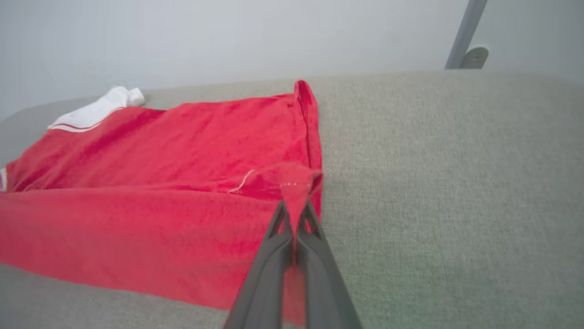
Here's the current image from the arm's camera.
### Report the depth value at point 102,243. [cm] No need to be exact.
17

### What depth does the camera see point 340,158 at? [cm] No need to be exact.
22

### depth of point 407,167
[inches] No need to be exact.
8

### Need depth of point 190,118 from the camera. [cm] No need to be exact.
28

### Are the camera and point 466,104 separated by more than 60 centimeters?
no

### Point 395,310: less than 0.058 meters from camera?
no

